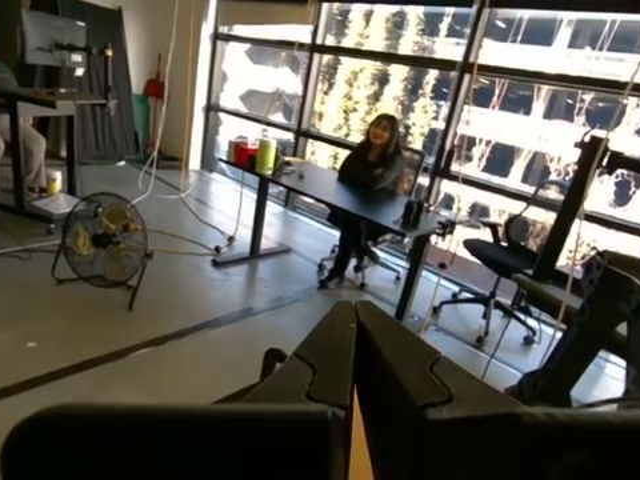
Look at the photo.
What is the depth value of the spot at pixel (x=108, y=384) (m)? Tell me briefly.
The camera is 1.83m from the spot at pixel (x=108, y=384).
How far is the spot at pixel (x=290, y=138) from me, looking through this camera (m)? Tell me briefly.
Roughly 4.79m.
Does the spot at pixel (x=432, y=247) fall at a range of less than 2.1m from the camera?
no
